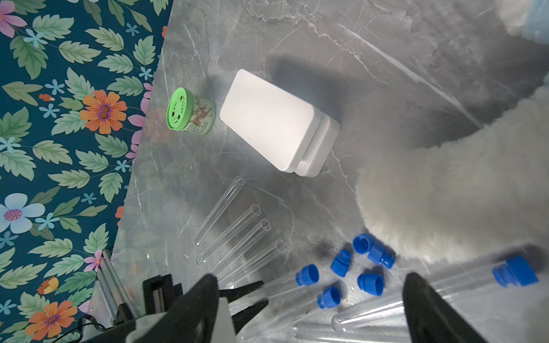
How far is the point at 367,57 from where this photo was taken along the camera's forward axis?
22.5 cm

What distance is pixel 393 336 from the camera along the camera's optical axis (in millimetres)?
185

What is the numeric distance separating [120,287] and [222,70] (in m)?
0.528

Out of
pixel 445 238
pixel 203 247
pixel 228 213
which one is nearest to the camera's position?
pixel 445 238

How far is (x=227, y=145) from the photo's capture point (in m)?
0.380

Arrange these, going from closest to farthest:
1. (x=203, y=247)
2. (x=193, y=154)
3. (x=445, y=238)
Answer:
(x=445, y=238)
(x=203, y=247)
(x=193, y=154)

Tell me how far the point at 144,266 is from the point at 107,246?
285mm

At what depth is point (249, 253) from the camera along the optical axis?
0.315 meters

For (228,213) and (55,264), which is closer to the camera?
(228,213)

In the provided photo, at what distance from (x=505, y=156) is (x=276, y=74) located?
0.906ft

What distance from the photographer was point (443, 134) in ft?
0.563

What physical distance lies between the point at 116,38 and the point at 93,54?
63 millimetres

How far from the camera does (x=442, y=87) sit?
17.5 cm

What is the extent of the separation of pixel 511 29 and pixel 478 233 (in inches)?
5.22

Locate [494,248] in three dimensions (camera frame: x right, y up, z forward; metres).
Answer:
(0.110, -0.036, 0.103)

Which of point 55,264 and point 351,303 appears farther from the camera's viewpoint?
point 55,264

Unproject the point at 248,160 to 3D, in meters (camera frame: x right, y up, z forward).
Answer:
(-0.035, 0.016, 0.338)

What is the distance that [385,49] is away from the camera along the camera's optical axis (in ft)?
0.697

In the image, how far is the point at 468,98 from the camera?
0.529 ft

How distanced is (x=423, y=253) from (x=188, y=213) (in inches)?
15.39

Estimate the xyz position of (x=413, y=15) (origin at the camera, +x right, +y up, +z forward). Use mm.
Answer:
(134, 140, 196)

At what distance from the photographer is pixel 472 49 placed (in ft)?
0.531

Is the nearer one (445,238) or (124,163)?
(445,238)
